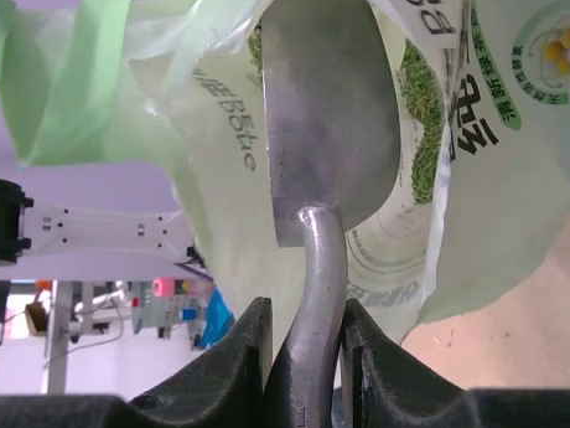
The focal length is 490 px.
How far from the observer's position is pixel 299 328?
113 millimetres

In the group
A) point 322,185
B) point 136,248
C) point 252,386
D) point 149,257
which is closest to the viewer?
point 252,386

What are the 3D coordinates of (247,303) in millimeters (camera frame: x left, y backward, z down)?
(14, -179, 33)

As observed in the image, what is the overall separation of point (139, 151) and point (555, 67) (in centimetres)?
15.9

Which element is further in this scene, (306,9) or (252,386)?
(306,9)

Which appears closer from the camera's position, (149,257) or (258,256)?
(258,256)

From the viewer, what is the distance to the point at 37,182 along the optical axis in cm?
91.5

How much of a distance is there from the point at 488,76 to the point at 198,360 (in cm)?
15.8

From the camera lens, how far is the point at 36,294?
331.5 centimetres

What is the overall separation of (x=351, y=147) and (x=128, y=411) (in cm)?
10.8

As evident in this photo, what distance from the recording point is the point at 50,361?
1.32m

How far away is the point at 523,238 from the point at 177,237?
524 millimetres

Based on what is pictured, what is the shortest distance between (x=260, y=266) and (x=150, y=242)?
47.4cm

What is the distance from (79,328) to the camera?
4.805ft

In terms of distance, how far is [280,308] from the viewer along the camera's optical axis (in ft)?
0.57

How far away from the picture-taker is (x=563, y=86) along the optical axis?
0.19 metres

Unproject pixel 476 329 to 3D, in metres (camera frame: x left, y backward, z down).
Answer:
(-0.146, -0.358, 0.088)

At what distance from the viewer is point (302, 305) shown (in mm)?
119

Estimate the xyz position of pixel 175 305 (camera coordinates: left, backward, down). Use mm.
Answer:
(342, -1522, 288)

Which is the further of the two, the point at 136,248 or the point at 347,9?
the point at 136,248

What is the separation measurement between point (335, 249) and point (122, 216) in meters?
0.53

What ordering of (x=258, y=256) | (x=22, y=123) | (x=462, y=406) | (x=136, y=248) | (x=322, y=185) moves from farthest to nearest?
(x=136, y=248) → (x=258, y=256) → (x=22, y=123) → (x=322, y=185) → (x=462, y=406)

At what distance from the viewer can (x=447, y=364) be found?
15.09 inches
